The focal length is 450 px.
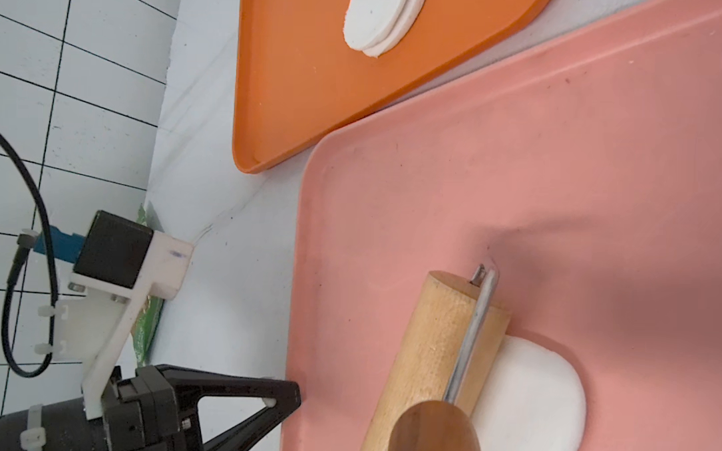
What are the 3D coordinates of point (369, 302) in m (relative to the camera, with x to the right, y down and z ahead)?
(0.006, 0.042, 0.257)

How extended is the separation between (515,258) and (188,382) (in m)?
0.18

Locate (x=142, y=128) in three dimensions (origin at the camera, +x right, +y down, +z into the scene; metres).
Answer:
(-0.273, -0.110, 0.670)

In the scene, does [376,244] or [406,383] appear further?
[376,244]

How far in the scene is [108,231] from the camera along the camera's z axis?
24.3cm

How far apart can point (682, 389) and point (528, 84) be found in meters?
0.14

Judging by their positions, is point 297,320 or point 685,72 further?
point 297,320

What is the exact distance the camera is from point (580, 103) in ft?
0.59

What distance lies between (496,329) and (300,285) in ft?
0.54

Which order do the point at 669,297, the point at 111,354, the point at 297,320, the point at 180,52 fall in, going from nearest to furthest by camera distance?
1. the point at 669,297
2. the point at 111,354
3. the point at 297,320
4. the point at 180,52

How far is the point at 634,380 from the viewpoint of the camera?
0.464 feet

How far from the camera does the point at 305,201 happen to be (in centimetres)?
31.6

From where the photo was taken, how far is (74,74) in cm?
63.2

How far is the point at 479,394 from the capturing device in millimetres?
185

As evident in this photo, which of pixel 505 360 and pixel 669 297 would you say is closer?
pixel 669 297

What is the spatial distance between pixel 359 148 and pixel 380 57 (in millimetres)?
54

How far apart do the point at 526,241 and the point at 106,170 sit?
0.60 m

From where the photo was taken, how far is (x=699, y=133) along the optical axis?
143 millimetres

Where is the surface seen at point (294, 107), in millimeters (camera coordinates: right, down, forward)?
(-45, -79, 364)

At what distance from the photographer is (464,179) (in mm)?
221

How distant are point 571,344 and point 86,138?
0.64m

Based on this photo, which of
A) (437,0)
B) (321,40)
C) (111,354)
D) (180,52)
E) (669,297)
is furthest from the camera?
(180,52)

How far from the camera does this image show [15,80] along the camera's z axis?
602mm
